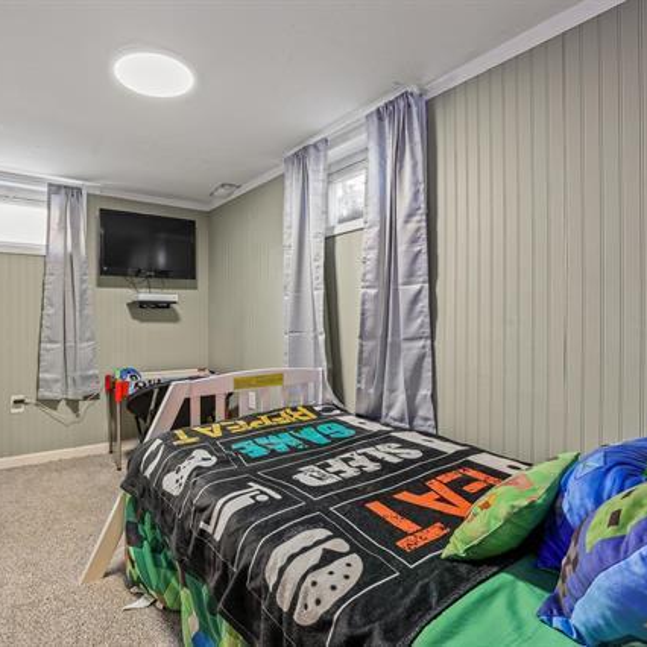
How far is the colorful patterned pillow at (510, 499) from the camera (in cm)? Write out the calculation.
Edge pixels: (442, 556), (578, 453)
Actual span ≈ 39.3 cm
Span in the image = sqrt((578 - 442)^2 + (556 - 453)^2) = 171 px
Focal length ≈ 410 px
Distance = focal length * actual span / span in the image = 410 * 39.3 / 171 = 94.2 cm
